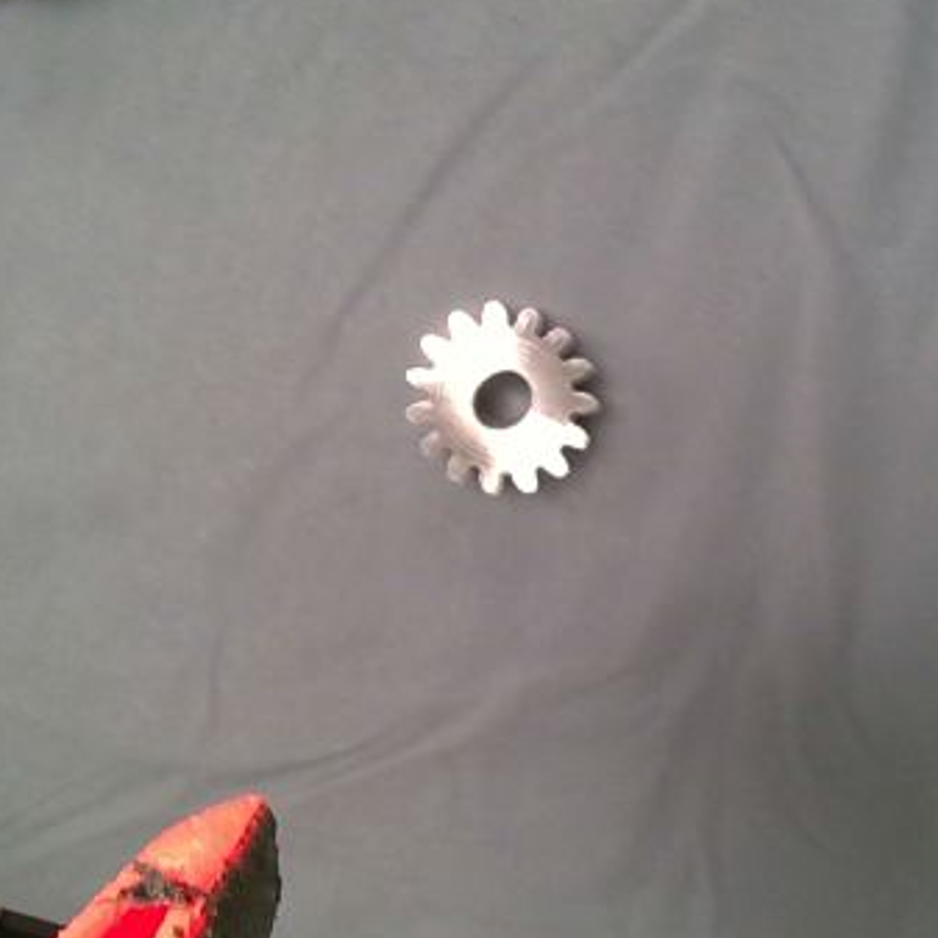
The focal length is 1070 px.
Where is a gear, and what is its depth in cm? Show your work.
Location: (491, 349)
Opposite edges: (421, 367), (582, 429)
Apparent size = √((582 − 421)² + (429 − 367)²) = 173 px
Real size ≈ 4.6 cm
Distance = focal length × real size ÷ apparent size = 1070 × 4.6 ÷ 173 = 28.5 cm
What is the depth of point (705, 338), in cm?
31.2
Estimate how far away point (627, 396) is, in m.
0.313
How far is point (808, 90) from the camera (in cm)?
30.2
